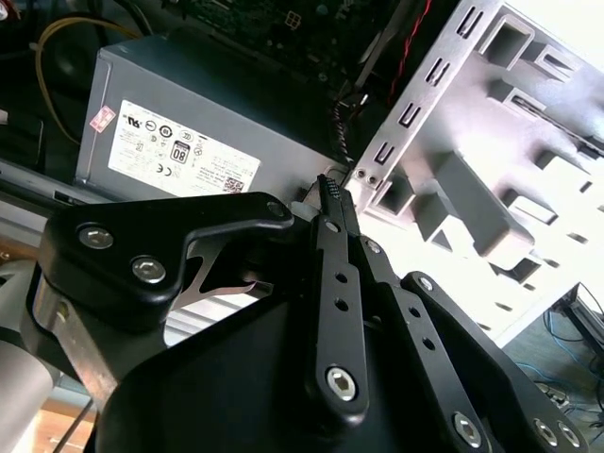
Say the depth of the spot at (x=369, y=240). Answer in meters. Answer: 0.131
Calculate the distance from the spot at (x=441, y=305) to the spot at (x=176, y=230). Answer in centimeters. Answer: 7.6
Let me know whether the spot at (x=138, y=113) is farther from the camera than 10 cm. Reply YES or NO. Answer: YES
